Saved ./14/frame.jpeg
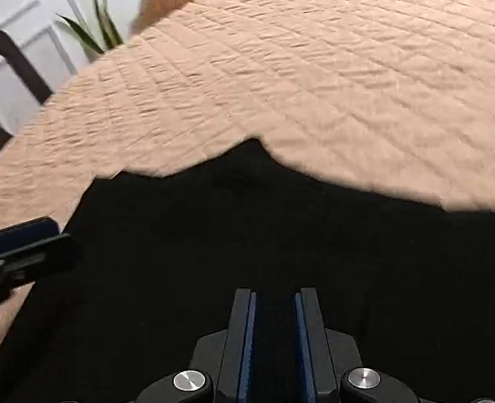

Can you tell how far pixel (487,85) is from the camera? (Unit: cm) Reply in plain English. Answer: Somewhere near 22.3 centimetres.
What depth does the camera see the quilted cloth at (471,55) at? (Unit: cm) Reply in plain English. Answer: About 25.4 centimetres.
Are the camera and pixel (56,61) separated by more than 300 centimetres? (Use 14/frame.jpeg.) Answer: no
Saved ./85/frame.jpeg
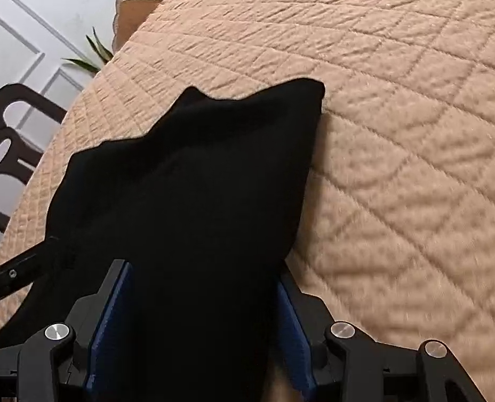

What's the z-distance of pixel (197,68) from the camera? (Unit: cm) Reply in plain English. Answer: I'd say 28.4 centimetres.
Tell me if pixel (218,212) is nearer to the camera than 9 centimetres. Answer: no
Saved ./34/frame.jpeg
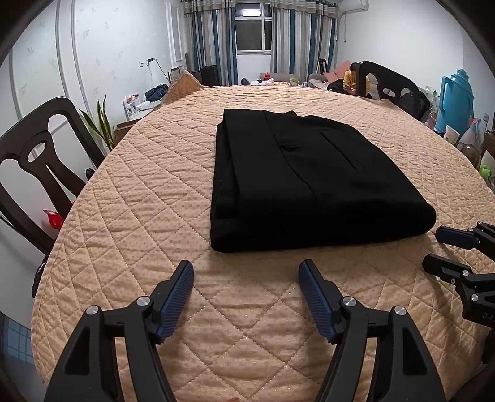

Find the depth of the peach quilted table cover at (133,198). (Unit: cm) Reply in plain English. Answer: Roughly 17.3 centimetres.
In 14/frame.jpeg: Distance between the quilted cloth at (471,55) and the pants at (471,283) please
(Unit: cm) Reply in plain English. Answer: About 20.4 centimetres, straight-line.
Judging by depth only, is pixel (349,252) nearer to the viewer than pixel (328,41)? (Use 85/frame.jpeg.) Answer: yes
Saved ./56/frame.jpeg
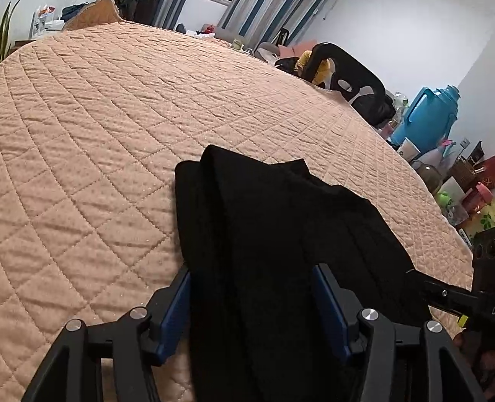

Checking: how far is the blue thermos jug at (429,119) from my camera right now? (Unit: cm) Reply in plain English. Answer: 60.0 centimetres from the camera.
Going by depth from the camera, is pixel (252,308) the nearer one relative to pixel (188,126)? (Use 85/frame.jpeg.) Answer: yes
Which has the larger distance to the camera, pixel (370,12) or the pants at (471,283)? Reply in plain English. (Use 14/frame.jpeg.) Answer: Pixel (370,12) is farther.
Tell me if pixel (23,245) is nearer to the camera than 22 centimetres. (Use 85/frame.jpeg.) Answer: no
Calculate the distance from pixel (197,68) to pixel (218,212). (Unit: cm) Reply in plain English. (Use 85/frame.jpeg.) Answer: I'd say 19.5 centimetres.
